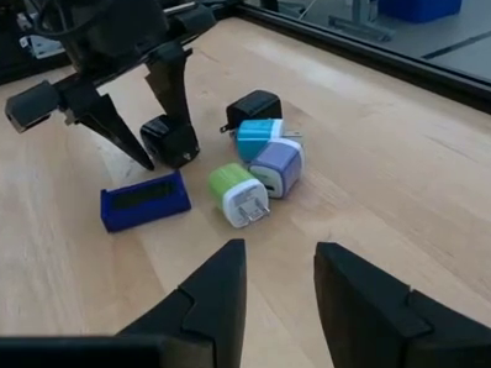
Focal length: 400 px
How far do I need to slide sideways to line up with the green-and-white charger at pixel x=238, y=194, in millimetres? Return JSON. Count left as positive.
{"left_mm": 12}
